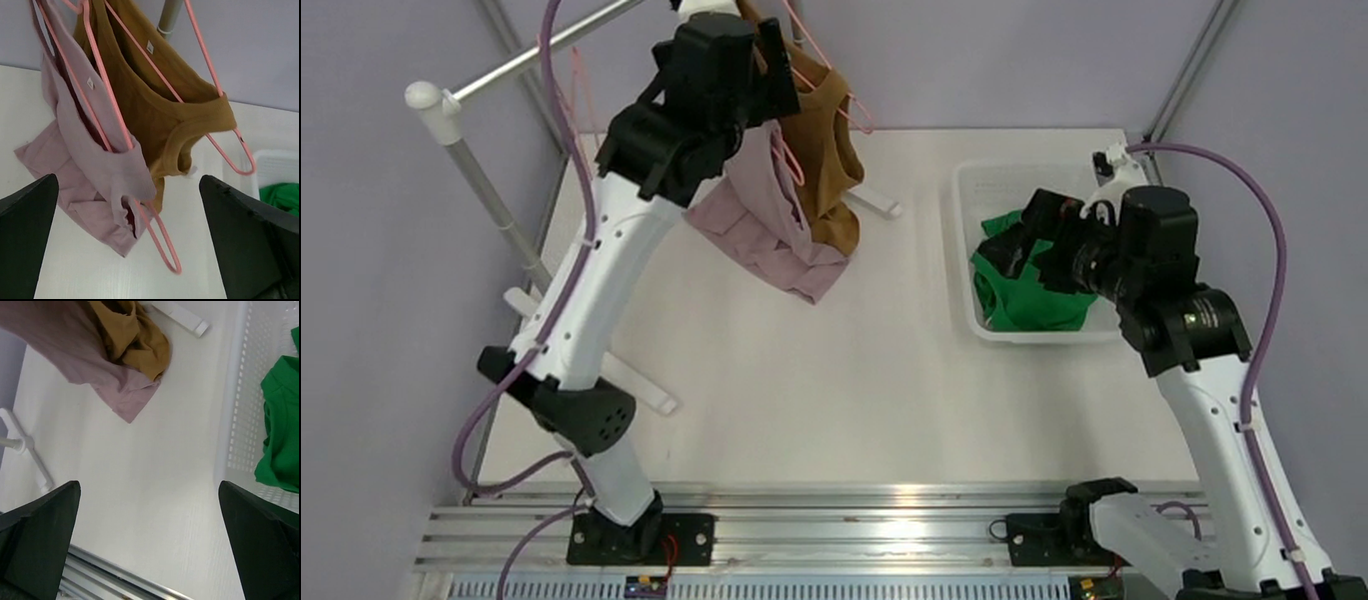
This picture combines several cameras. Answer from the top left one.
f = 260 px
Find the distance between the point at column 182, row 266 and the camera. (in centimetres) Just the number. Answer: 54.2
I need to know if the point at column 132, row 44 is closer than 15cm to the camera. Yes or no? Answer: no
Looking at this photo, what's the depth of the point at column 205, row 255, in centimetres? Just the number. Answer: 56.1
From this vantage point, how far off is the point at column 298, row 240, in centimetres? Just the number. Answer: 6.7
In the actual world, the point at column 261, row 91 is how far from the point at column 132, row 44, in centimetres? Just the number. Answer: 47.0
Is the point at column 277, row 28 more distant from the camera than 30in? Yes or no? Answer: no
